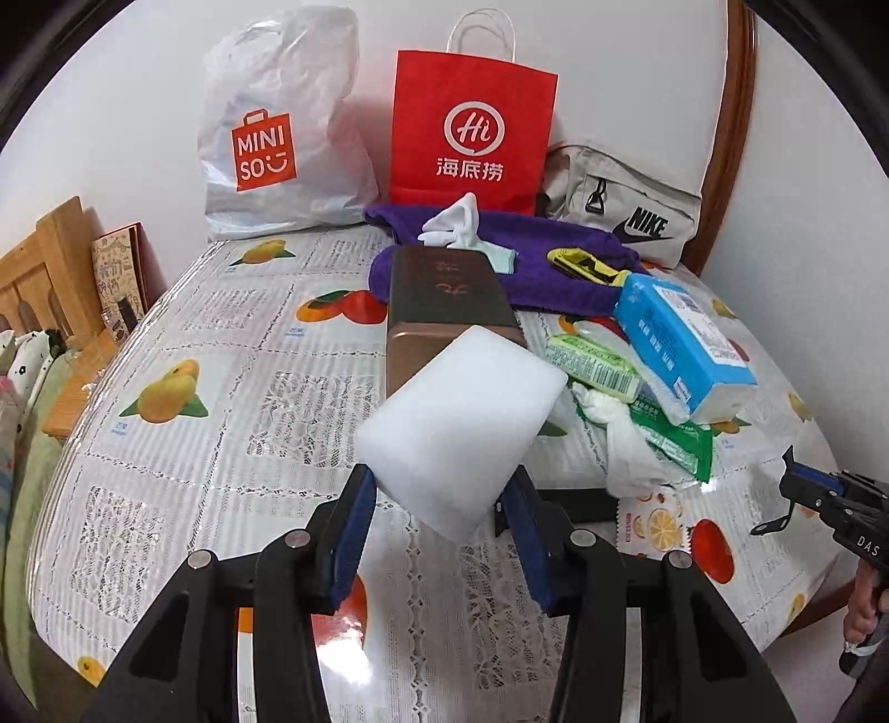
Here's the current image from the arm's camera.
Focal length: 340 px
Given the white plastic bag at [285, 162] and the red paper bag at [470, 121], the farther one from the lens is the red paper bag.
The direct distance between the white plastic bag at [285, 162] and the red paper bag at [470, 121] works out to 25.6 centimeters.
From the image, the width of the white sponge block is estimated at 4.8 centimeters.
